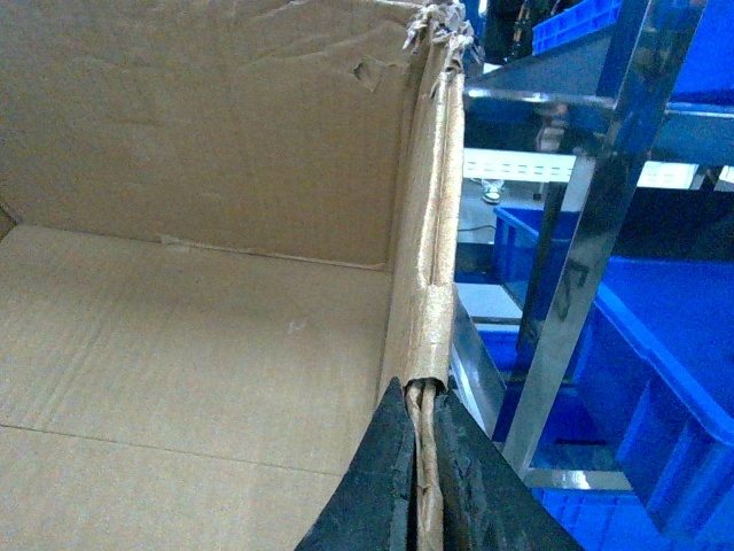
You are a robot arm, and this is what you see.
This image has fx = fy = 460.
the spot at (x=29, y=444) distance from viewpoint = 25.5 centimetres
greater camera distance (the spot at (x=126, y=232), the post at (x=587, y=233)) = the post at (x=587, y=233)
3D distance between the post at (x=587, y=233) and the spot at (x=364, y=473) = 41.3 centimetres
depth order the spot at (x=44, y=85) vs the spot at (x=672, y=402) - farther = the spot at (x=672, y=402)
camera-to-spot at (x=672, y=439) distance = 44.2 centimetres
